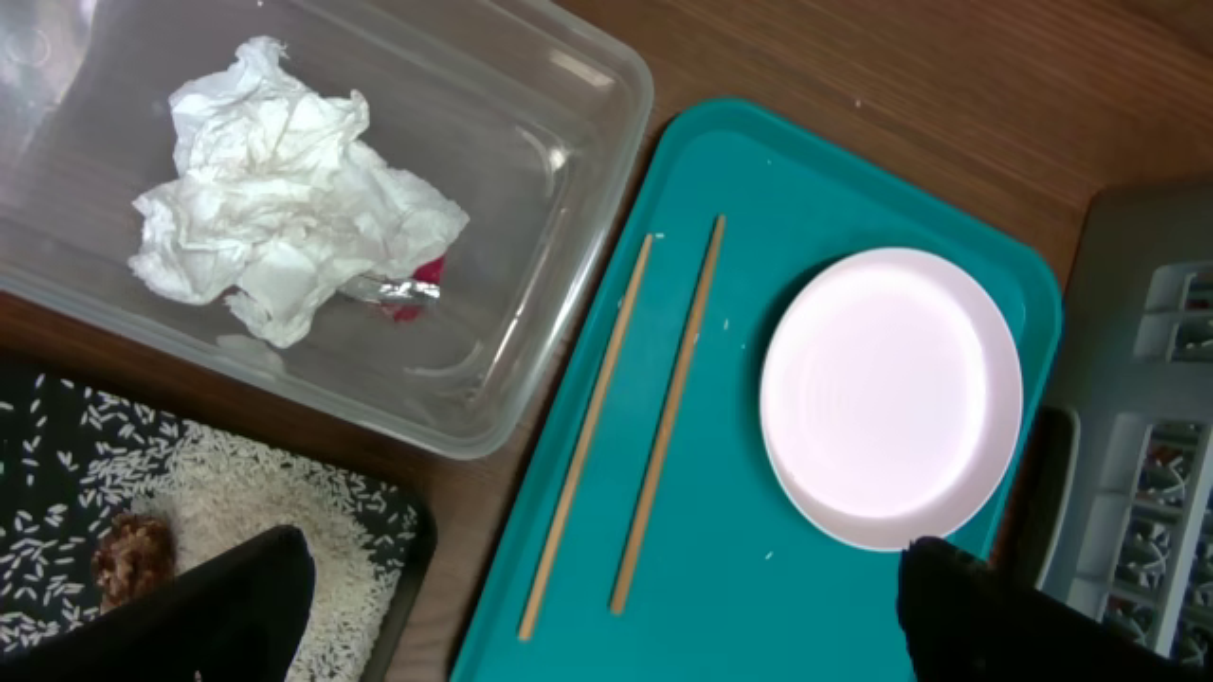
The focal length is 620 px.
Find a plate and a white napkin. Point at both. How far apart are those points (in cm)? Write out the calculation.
Plate: pixel (891, 400), depth ≈ 40.0 cm
White napkin: pixel (289, 215), depth ≈ 27.2 cm
Gap across the image ≈ 34.0 cm
Depth gap = 40.0 - 27.2 = 12.8 cm
Straight-line distance = √(gap across the image² + depth gap²) = √(34.0² + 12.8²) = 36.3 cm
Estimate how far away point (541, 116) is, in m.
0.34
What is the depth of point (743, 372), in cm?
37.8
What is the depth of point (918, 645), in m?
0.09
